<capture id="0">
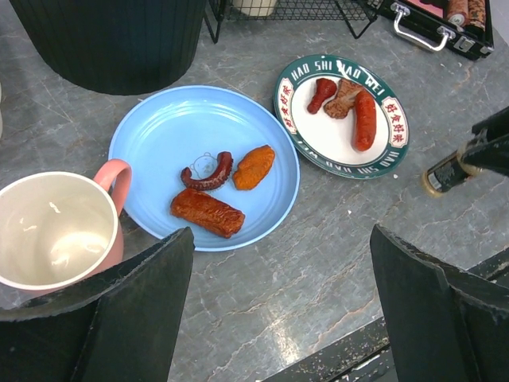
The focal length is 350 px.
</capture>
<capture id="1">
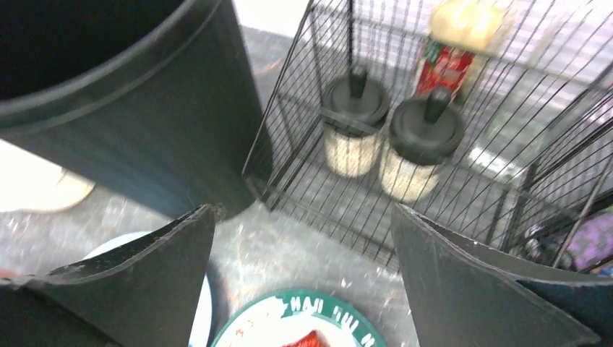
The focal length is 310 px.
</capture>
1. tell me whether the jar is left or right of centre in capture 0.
Right
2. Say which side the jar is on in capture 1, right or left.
Right
